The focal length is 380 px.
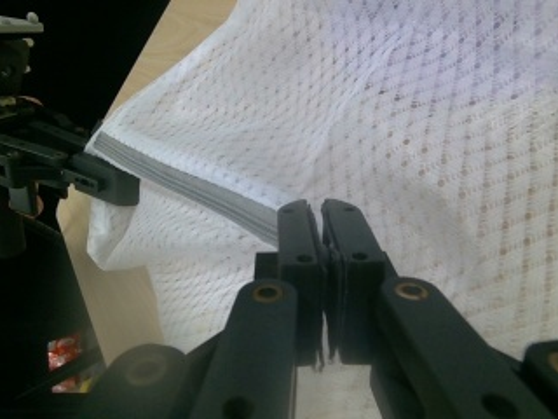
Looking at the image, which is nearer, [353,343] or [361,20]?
[353,343]

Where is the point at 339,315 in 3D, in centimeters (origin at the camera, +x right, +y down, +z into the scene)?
(1.2, 2.1, 7.7)

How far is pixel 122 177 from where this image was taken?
0.179 meters

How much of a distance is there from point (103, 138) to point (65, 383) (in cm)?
151.5

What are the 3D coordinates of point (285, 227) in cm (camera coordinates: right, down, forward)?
(0.1, 0.4, 9.1)

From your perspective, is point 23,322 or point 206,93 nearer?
point 206,93

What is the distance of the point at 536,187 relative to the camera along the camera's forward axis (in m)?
0.115

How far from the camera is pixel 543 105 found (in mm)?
118

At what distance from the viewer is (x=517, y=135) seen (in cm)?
12.0

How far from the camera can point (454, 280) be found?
119 mm

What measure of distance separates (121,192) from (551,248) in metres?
0.172

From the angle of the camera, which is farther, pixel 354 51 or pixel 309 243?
pixel 354 51

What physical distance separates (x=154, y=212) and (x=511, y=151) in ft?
0.493

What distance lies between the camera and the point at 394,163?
0.471ft

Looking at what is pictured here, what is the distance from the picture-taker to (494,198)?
121 millimetres

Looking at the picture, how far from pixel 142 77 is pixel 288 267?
0.406m

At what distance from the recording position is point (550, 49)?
0.119 m
